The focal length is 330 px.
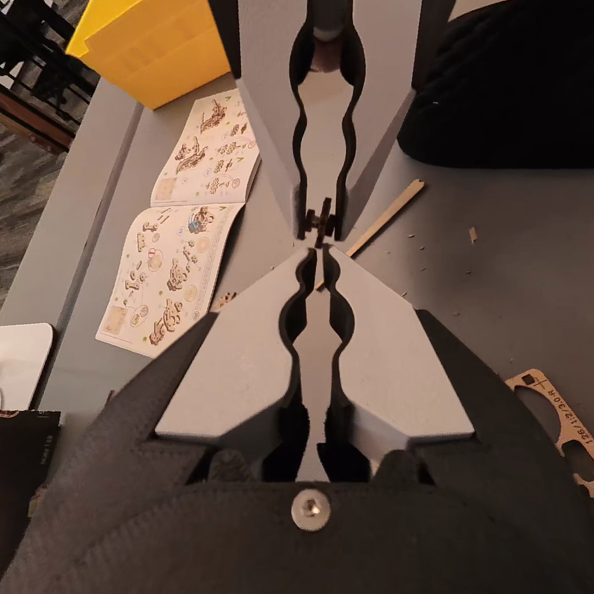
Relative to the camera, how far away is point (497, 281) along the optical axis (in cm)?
17.8

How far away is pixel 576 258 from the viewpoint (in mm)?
161

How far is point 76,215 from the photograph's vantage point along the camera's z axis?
47.2 centimetres

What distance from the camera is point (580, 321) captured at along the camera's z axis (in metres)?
0.154

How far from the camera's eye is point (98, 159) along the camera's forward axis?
49.9 centimetres

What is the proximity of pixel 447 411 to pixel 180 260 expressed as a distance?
11.42 inches

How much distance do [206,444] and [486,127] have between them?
222 millimetres

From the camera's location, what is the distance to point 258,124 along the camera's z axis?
125 mm

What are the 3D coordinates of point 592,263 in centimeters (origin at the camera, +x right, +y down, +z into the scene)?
(15.1, -1.7, 15.7)

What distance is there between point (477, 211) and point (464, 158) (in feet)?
0.122

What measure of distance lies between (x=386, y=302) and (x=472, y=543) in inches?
2.39

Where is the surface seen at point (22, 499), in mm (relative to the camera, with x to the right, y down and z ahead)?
(-226, 167, 305)

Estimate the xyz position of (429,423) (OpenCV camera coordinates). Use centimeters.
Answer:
(2.7, 2.5, 6.6)

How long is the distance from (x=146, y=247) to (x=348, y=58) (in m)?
0.279

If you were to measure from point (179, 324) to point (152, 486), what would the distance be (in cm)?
24.7

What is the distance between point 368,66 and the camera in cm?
11.6

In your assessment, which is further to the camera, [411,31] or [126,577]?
[411,31]

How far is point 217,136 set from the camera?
1.186 feet

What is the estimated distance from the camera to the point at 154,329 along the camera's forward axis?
31.2 cm
